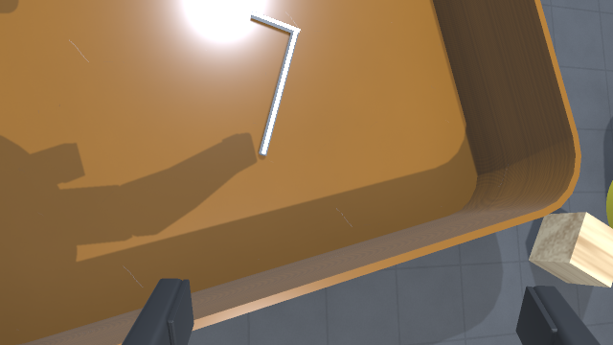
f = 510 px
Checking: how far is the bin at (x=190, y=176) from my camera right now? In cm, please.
27.1 centimeters

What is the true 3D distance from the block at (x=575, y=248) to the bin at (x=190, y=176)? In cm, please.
23.0 centimeters

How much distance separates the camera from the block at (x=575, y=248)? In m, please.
0.304 meters

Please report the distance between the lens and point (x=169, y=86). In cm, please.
27.4 centimeters

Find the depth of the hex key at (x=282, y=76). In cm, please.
29.0 centimeters

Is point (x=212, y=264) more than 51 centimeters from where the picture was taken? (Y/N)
N

